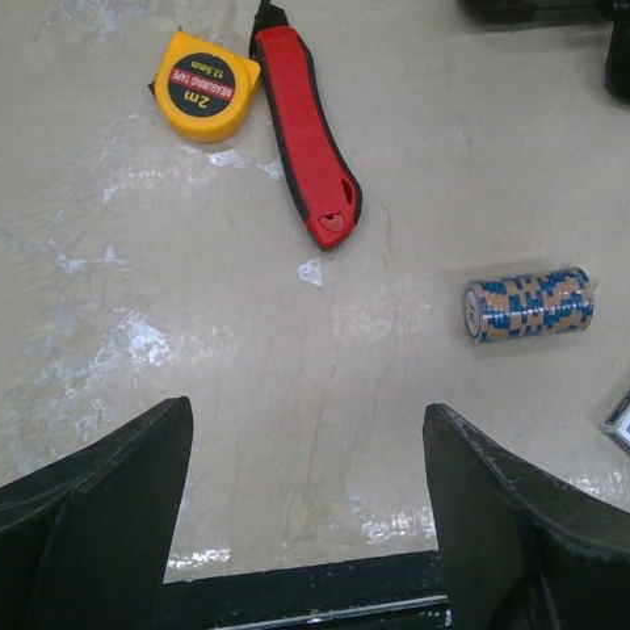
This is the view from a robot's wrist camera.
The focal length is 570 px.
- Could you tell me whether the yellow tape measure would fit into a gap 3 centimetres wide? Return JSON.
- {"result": false}
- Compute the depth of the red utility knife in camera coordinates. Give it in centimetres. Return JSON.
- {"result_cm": 33.7}
